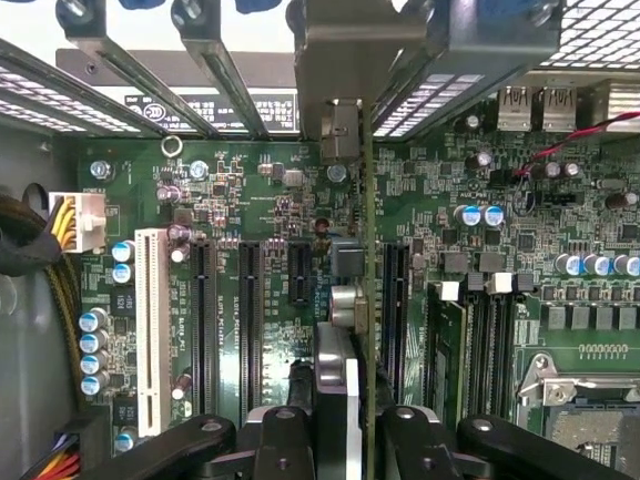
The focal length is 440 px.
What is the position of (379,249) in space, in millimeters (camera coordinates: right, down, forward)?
(26, 4, 188)

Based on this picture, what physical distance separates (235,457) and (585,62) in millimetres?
158

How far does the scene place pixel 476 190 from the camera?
0.617 ft

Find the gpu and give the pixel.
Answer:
(368, 248)

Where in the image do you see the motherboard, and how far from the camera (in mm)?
(234, 194), 185 mm

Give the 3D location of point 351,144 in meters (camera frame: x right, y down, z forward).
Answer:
(0.009, -0.027, 0.123)

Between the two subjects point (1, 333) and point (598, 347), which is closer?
point (1, 333)

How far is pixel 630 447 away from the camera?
0.197m

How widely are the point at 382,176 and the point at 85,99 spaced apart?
114 millimetres

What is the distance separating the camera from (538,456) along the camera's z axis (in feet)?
0.286

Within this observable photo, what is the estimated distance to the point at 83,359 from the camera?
0.582 ft

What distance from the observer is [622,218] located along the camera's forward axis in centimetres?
19.1

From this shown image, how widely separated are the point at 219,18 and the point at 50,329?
0.156 m

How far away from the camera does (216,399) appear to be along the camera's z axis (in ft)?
0.617

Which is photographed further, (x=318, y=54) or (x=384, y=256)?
(x=384, y=256)

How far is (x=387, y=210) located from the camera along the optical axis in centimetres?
18.7

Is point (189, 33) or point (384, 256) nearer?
point (189, 33)

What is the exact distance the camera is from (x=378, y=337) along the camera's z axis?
0.190m

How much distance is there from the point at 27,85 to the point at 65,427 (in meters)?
0.136
